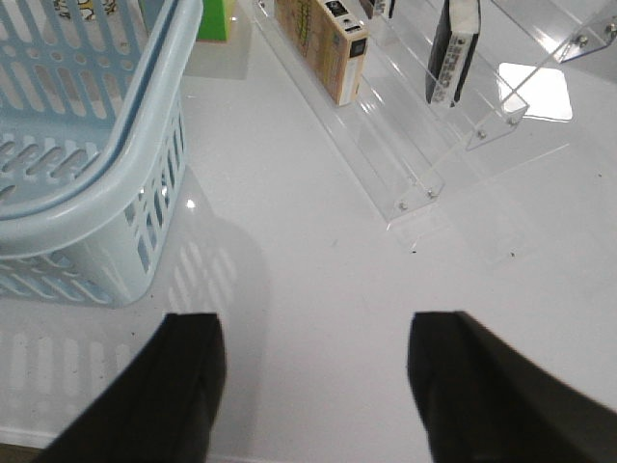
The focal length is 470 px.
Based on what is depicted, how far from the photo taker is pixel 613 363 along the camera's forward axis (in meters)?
0.382

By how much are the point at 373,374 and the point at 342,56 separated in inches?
11.13

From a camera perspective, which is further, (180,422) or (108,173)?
(108,173)

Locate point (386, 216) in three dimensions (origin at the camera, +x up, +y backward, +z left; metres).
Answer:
(0.003, -0.438, -0.075)

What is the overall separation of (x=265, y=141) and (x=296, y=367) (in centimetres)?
22.3

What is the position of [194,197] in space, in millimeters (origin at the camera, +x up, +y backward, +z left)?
(21, -435, 102)

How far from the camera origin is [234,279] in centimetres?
39.8

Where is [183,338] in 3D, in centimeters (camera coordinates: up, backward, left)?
(-2.5, -10.2, 2.6)

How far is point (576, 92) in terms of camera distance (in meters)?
0.538

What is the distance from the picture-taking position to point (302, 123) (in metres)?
0.489

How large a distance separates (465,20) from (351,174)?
16.7 cm

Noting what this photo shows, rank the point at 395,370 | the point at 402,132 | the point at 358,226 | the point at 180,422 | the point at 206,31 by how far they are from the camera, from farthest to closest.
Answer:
the point at 206,31, the point at 402,132, the point at 358,226, the point at 395,370, the point at 180,422

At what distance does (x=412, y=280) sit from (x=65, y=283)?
0.266 meters

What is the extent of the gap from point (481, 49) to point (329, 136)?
234mm

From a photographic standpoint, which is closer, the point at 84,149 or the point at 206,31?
the point at 84,149

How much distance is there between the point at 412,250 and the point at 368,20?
8.80 inches

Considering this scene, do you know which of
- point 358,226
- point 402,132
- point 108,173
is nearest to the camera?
point 108,173

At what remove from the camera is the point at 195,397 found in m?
0.087

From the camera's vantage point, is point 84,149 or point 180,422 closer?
point 180,422

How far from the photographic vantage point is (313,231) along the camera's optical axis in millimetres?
425

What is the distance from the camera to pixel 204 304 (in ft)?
1.263

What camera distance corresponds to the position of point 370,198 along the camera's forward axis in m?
0.448

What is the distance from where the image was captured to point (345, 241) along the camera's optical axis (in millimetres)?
422
